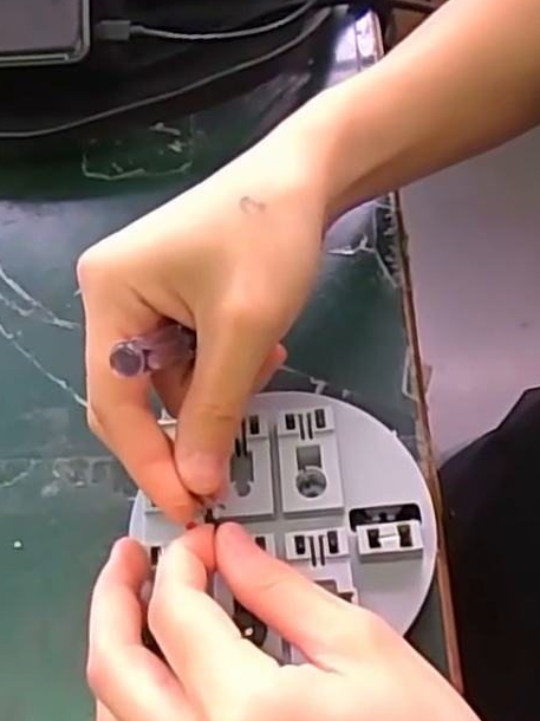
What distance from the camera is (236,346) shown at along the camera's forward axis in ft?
0.784

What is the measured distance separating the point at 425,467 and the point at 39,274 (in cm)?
19.0

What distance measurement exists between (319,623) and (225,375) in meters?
0.075

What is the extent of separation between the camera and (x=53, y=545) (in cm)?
29.5

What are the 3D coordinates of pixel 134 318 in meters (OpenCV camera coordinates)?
(-0.041, -0.013, 0.239)

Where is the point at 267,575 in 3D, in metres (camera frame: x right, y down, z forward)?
(-0.001, 0.062, 0.237)

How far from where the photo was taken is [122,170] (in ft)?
1.267

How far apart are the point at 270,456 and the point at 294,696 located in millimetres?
100

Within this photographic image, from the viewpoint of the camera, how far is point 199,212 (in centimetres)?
24.8

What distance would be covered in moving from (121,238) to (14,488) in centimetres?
11.8

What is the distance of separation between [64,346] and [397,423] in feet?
0.468

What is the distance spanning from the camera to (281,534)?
0.271m

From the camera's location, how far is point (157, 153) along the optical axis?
390 millimetres

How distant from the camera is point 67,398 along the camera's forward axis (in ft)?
1.066

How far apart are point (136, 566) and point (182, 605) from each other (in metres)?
0.041

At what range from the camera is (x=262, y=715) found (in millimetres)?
190

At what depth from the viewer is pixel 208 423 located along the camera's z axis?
0.800ft

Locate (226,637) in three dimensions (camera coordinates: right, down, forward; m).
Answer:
(-0.012, 0.071, 0.209)
